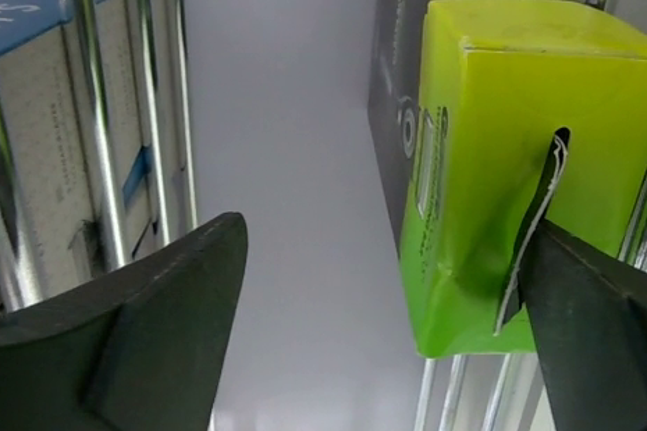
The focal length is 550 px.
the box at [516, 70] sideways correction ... right: 3.1 cm
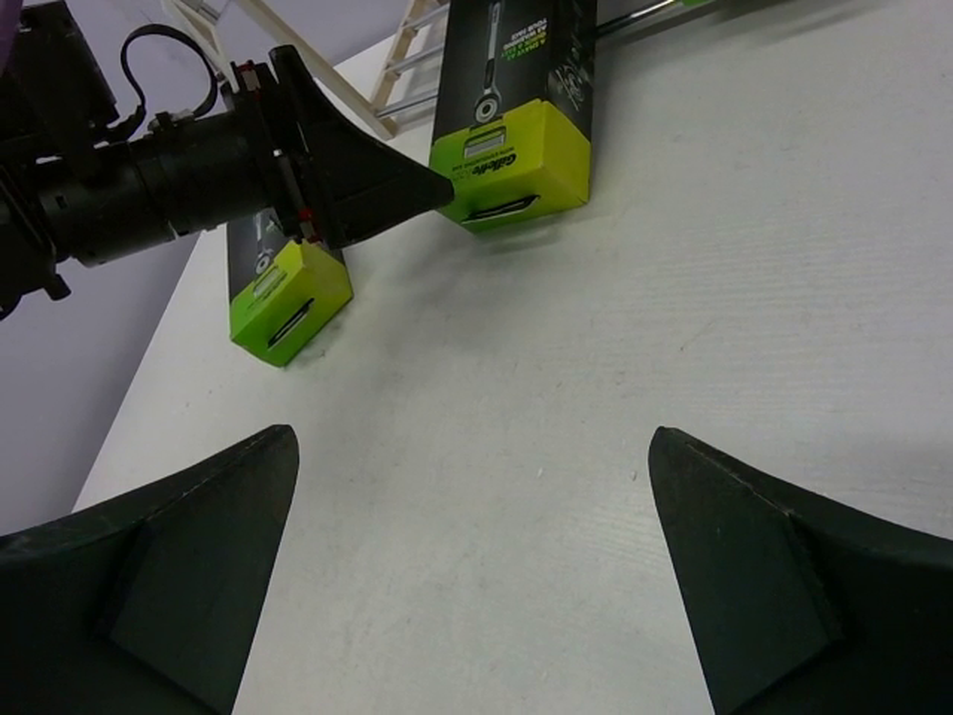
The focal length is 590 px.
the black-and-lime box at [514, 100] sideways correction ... right: 2.9 cm
